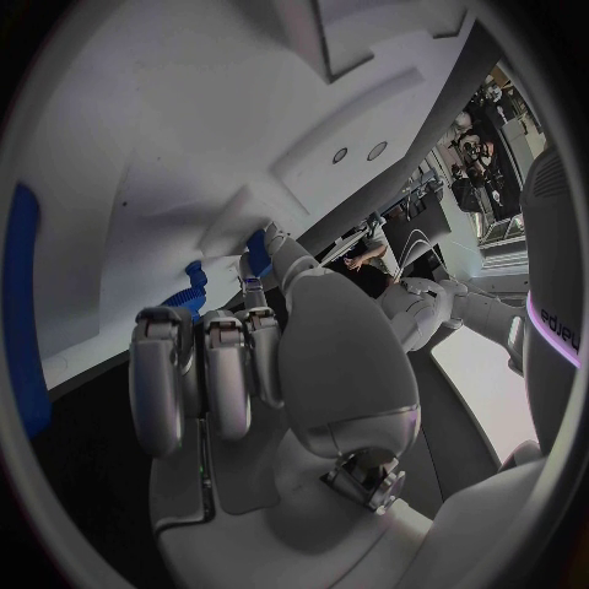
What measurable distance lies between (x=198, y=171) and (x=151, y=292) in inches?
3.77

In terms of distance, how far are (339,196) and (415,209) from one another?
1367 millimetres

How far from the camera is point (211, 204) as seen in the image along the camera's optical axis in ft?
0.266

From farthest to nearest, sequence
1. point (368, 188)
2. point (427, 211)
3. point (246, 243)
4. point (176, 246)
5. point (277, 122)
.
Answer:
point (427, 211) > point (368, 188) > point (246, 243) > point (176, 246) > point (277, 122)

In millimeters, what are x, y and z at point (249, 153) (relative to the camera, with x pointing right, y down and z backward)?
(-20, -55, -68)

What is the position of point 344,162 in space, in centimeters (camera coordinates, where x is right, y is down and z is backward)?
(4.4, -8.5, -11.4)

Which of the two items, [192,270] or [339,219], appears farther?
[339,219]

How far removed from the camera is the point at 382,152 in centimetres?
13.1

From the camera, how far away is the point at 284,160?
3.34 inches

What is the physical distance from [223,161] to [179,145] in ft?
0.076

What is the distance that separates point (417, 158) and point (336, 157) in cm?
32.7

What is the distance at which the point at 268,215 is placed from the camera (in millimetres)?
123

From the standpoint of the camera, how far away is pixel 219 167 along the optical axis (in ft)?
0.210

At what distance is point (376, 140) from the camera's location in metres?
0.104

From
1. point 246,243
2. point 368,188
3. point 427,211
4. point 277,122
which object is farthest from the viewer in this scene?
point 427,211

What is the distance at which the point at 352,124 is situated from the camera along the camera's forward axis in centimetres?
7.7

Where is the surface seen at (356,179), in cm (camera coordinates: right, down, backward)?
(7.7, -10.6, -16.5)

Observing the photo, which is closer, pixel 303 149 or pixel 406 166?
pixel 303 149

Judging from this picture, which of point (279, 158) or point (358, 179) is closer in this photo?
point (279, 158)

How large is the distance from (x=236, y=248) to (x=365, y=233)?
1502 mm

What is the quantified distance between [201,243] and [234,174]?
0.163ft

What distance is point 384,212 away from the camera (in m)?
1.134

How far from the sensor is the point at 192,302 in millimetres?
149
